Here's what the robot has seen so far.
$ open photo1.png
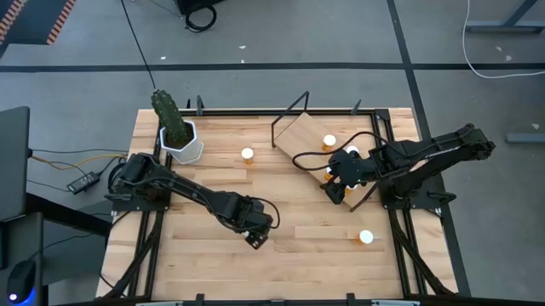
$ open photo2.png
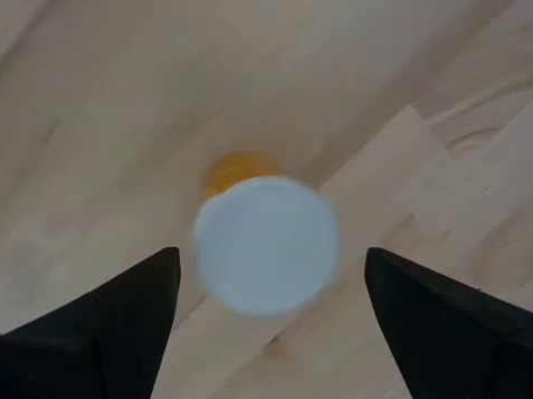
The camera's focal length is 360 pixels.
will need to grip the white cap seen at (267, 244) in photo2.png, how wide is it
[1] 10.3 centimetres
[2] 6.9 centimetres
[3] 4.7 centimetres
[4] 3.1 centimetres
3
